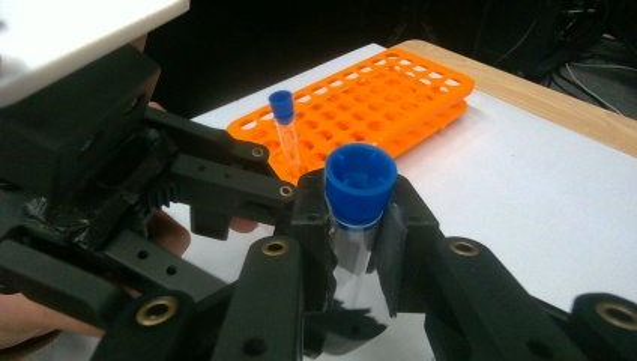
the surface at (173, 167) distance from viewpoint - 0.129 meters.
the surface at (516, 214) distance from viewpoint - 0.278 meters.
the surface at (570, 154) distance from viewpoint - 0.320 meters.
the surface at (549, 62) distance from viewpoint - 1.450 meters.
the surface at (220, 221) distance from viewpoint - 0.162 meters.
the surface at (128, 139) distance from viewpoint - 0.127 meters.
